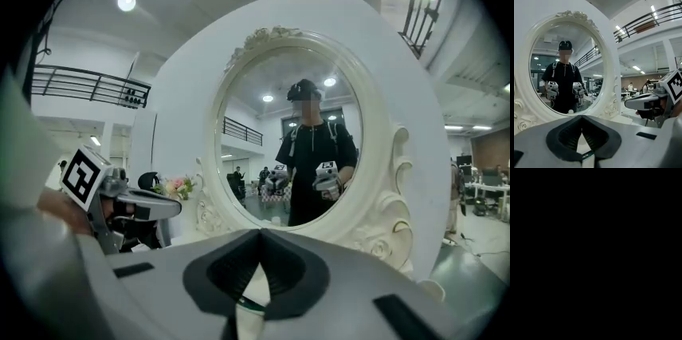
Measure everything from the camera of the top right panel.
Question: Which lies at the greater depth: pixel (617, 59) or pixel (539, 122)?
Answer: pixel (617, 59)

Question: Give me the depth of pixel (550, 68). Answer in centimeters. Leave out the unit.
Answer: 52.7

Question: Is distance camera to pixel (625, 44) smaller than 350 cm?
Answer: Yes.

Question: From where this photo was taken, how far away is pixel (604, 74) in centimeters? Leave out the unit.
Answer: 46.4

